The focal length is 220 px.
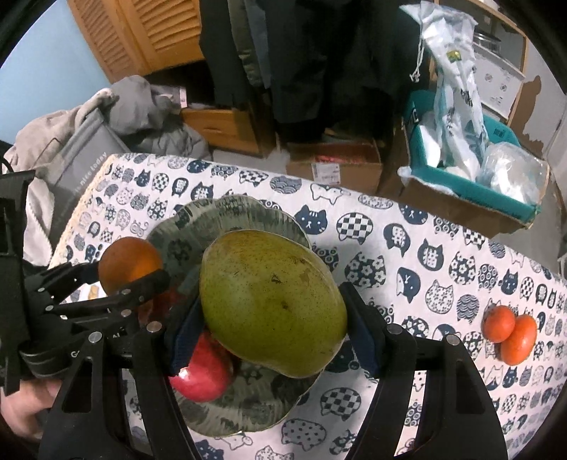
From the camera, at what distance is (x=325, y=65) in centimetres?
33.5

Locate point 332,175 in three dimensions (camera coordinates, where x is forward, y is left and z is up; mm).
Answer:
(576, -161, 148)

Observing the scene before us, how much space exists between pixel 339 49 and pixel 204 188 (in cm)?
38.9

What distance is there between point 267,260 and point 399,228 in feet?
0.601

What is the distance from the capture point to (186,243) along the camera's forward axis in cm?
28.2

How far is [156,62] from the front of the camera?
0.515m

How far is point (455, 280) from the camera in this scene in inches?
7.16

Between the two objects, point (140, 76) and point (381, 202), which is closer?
point (381, 202)

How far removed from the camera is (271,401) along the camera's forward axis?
0.536 feet

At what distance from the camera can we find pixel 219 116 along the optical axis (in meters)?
0.680

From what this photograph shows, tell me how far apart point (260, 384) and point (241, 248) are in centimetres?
17.0

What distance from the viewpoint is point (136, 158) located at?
0.367 m

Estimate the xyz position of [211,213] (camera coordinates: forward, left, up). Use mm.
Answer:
(281, 83, 21)

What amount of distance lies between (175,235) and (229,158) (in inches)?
25.34

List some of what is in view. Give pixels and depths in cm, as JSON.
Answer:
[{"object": "bench", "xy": [408, 248], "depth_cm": 20.5}, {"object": "mango", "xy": [273, 297], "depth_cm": 8.0}]

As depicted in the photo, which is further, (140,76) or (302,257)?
(140,76)

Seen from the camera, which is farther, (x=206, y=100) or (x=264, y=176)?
(x=206, y=100)

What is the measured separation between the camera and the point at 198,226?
282mm
